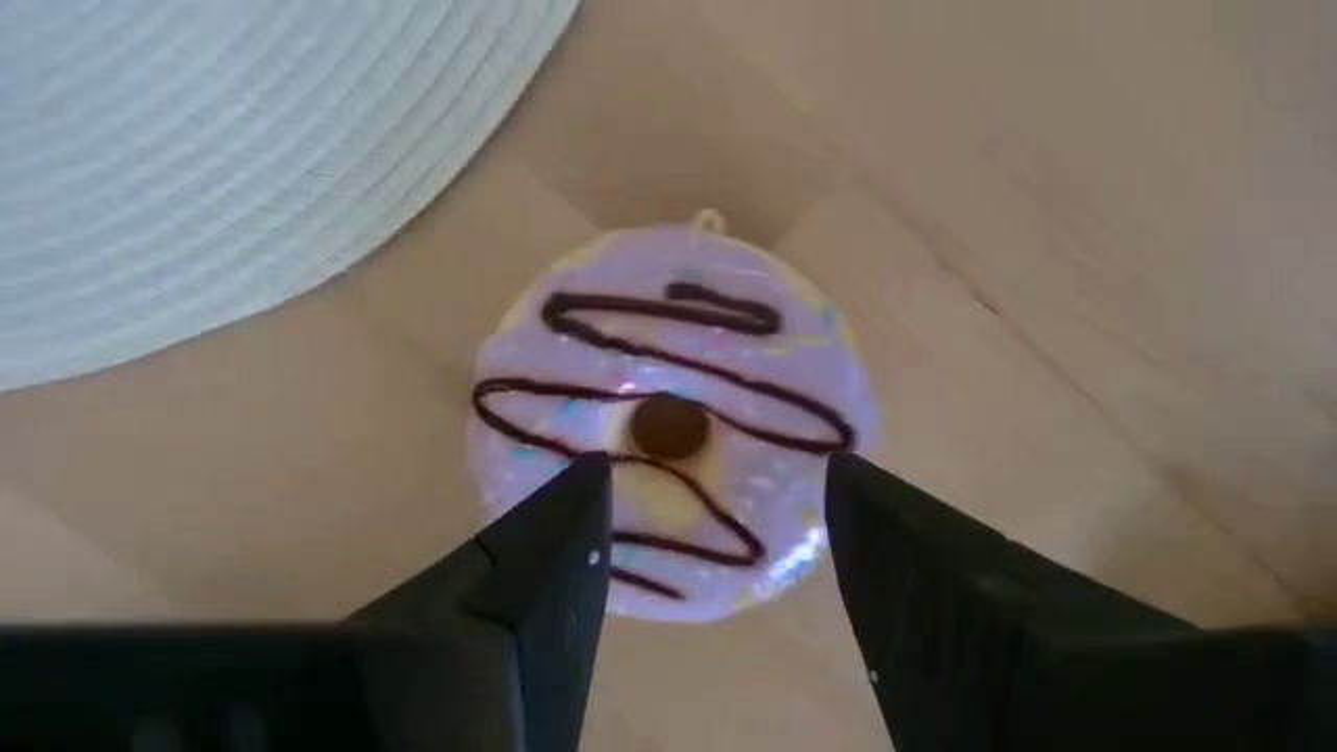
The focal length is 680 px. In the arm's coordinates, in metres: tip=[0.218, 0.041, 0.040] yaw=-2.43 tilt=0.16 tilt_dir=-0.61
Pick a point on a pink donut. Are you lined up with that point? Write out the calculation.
Pink donut: pixel (669, 408)
Where the gripper would land: (729, 465)
Offset right in the image ≈ -0.011 m
Offset up in the image ≈ 0.010 m
Image right, in the arm's axes = (cos(yaw), sin(yaw)) = (cos(-2.43), sin(-2.43)) = (-0.757, -0.653)
Image up, in the arm's axes = (-sin(yaw), cos(yaw)) = (0.653, -0.757)
Move = offset right × image right + offset up × image up = -0.011 × (-0.757, -0.653) + 0.010 × (0.653, -0.757) = (0.015, 0.000) m
Goal = tip + move = (0.218, 0.041) + (0.015, 0.000) = (0.233, 0.041) m
Length of the move = √(0.015² + 0.000²) = 0.015 m
Lined up (within 0.02 m)? 0.015 < 0.02, so yes
